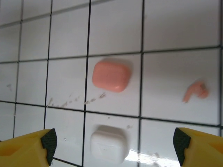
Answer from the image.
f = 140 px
**Question:** How far should I advance the hand so its fingertips are level with the rounded salmon-pink plastic case at column 111, row 76?
a. 264 millimeters b. 125 millimeters
**Answer:** b

**Question:** How far should I advance the hand so its fingertips are level with the little salmon-pink stemmed earbud at column 195, row 91?
a. 87 millimeters b. 55 millimeters c. 34 millimeters d. 21 millimeters
**Answer:** a

**Question:** How far should I advance the hand so its fingertips are level with the rounded white plastic case at column 108, row 144?
a. 136 millimeters b. 89 millimeters
**Answer:** b

**Question:** In the photo, does the little salmon-pink stemmed earbud at column 195, row 91 appear to the left of the hand?
a. Yes b. No
**Answer:** b

**Question:** How far is the rounded white plastic case at column 108, row 144 from the tool's pointing line, up or down, in the wrist camera image?
a. 115 millimeters up b. 115 millimeters down
**Answer:** b

**Question:** How far do the fingertips need to slide left or right to match up with the rounded salmon-pink plastic case at column 111, row 76 in millimetres?
**Answer:** 2 millimeters to the left

